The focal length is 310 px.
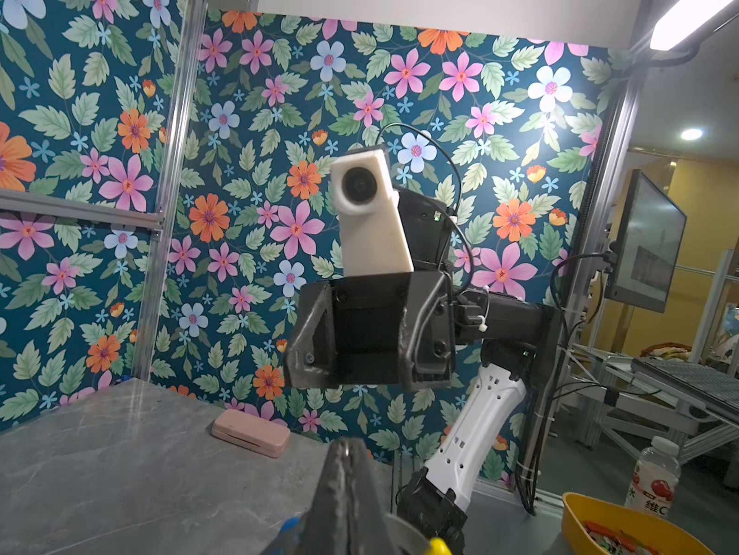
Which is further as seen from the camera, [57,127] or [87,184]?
[87,184]

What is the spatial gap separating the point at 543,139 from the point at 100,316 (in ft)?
3.56

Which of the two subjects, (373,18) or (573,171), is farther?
(373,18)

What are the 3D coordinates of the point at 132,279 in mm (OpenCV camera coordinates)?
(-617, 4, 765)

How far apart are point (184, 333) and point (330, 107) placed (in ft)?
2.23

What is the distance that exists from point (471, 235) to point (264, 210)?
0.52 metres

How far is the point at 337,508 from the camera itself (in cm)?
6.7

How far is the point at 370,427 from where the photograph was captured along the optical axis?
784 mm

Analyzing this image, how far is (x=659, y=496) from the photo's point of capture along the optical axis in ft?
2.25

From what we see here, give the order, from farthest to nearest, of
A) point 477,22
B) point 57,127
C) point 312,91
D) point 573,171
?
point 477,22 → point 312,91 → point 573,171 → point 57,127

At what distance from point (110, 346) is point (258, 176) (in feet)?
1.79

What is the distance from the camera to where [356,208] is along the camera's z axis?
0.660 feet

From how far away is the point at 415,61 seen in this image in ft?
2.39

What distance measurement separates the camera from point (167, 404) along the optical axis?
0.71 metres

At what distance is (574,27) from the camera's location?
801 millimetres

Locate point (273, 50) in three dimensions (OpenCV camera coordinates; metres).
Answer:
(-0.244, -0.531, 0.765)

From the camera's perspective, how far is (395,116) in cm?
73.9
